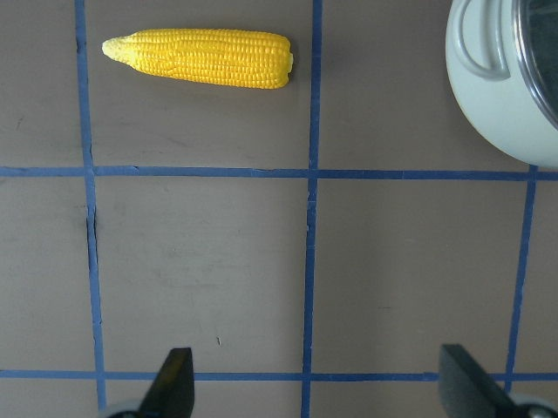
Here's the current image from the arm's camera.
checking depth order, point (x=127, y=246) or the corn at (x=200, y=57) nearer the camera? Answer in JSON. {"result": "corn at (x=200, y=57)"}
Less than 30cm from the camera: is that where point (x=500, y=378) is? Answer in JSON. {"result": false}
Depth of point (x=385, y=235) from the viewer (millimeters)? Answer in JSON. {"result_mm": 445}
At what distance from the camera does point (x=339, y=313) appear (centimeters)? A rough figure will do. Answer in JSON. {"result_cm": 46}
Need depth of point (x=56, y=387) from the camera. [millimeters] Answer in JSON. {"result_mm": 470}
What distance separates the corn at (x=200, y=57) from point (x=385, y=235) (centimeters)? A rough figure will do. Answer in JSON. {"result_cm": 26}
